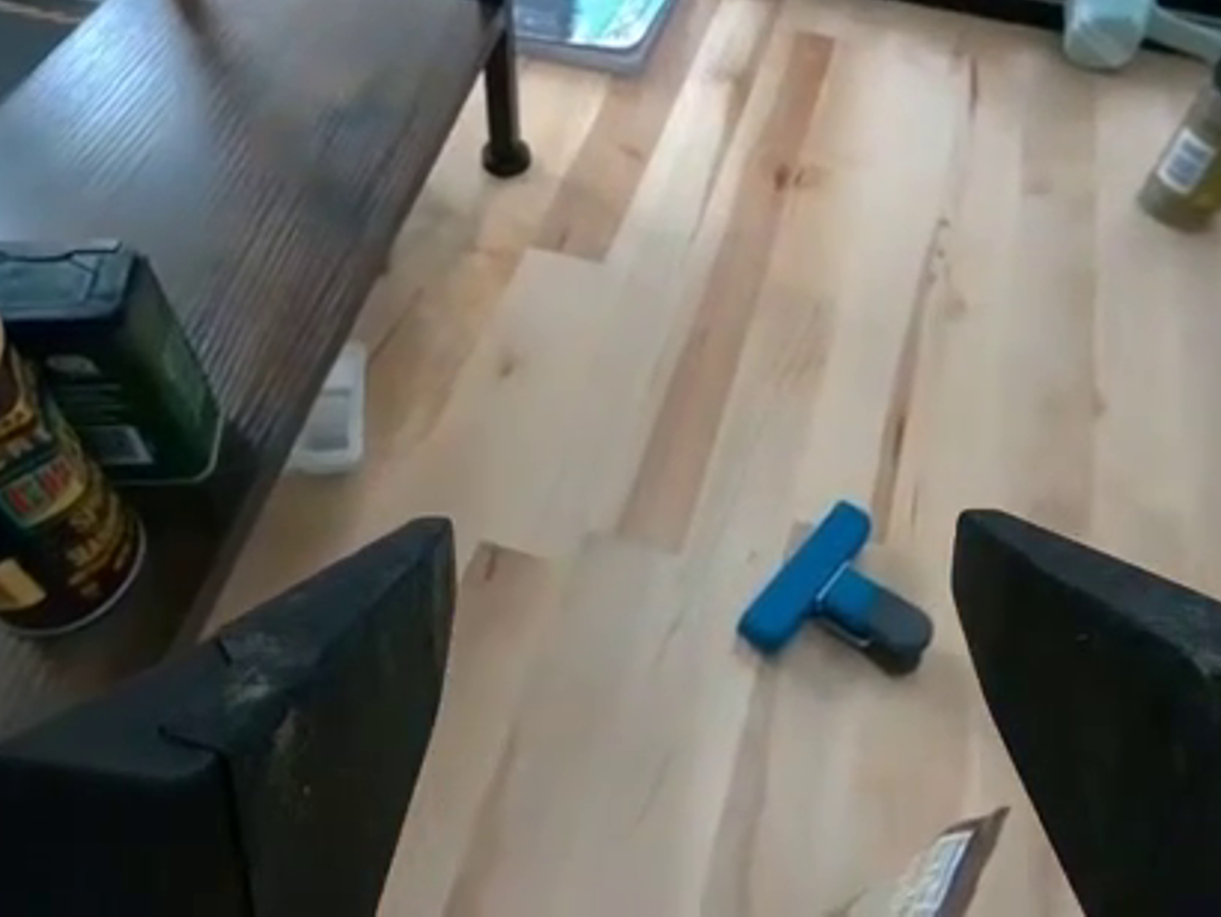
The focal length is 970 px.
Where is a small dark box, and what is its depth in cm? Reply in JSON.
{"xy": [93, 326], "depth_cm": 25.7}
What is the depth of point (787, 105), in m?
0.633
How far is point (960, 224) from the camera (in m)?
0.565
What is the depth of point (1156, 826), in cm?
7.2
